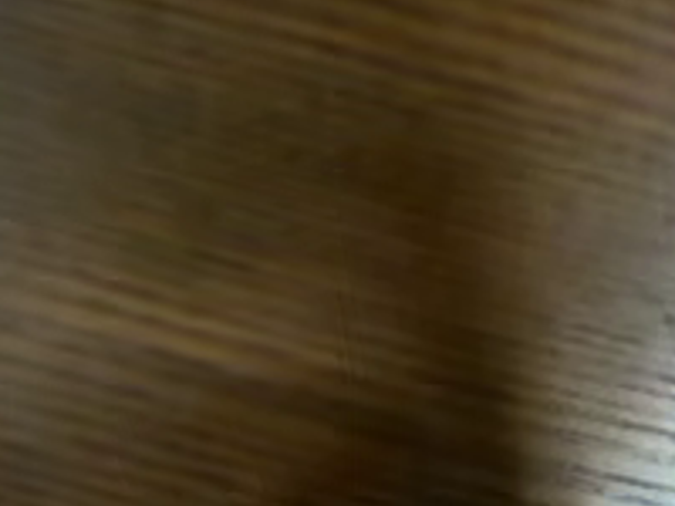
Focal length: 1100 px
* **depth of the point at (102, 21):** 8 cm
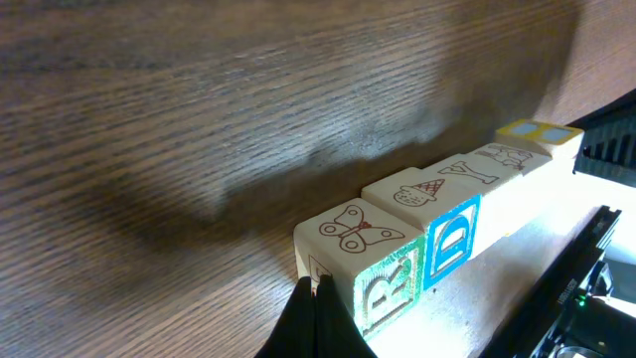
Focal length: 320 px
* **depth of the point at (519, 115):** 19 cm
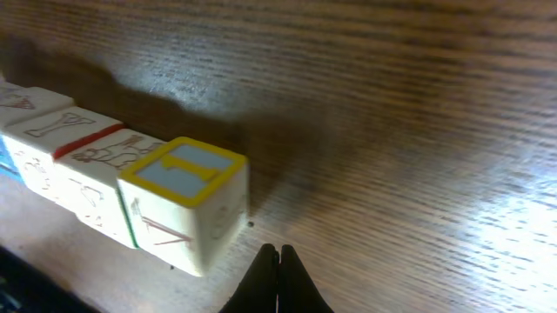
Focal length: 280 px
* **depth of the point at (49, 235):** 24 cm
